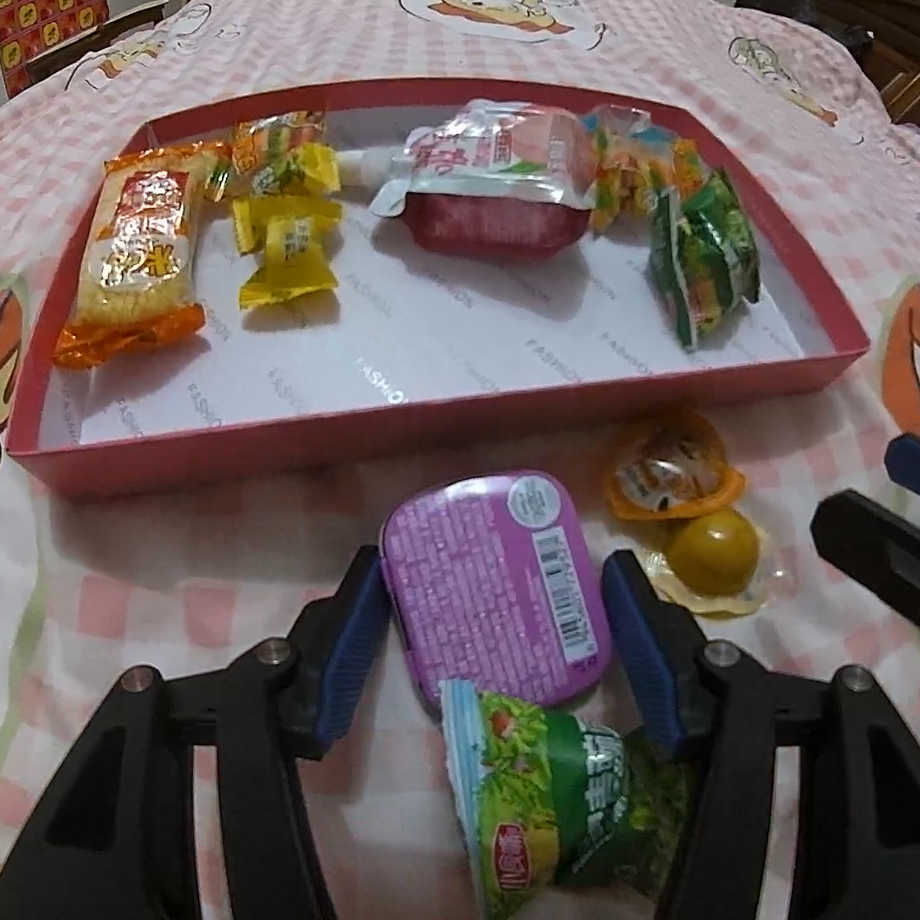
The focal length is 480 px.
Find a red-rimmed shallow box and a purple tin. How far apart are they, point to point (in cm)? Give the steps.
Red-rimmed shallow box: at (427, 349), depth ≈ 14.2 cm
Purple tin: at (493, 584), depth ≈ 10.2 cm
Offset in the image plane ≈ 6.1 cm
Depth offset = 14.2 - 10.2 = 4.0 cm
Distance = √(offset in the image plane² + depth offset²) = √(6.1² + 4.0²) = 7.3 cm
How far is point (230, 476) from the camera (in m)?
0.11
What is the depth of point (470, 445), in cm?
12.9
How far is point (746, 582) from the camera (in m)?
0.12
